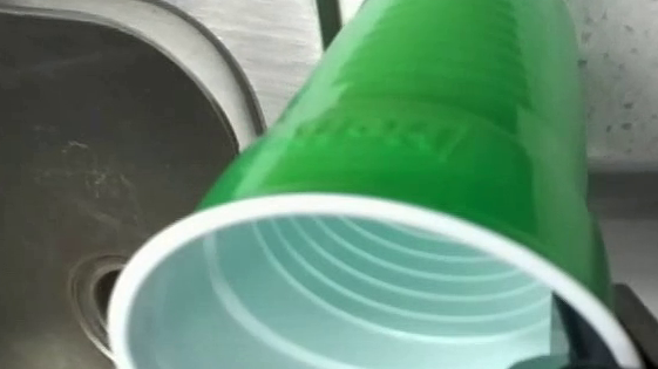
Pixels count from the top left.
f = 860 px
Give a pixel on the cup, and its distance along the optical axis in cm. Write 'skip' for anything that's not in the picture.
(438, 95), 15.3 cm
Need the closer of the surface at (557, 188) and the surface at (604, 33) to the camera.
The surface at (557, 188).
